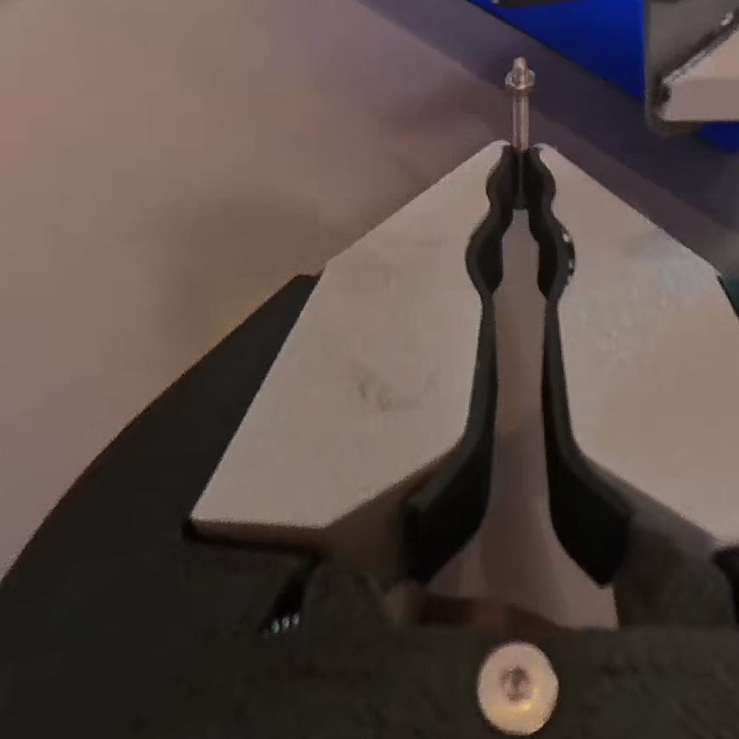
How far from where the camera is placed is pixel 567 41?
0.268m

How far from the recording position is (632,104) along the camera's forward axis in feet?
0.871

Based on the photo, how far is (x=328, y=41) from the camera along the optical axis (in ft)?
0.881

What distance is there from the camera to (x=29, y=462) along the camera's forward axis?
7.57 inches

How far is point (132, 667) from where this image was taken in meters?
0.067

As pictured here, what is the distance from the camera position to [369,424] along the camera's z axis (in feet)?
0.260

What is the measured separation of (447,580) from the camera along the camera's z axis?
183mm
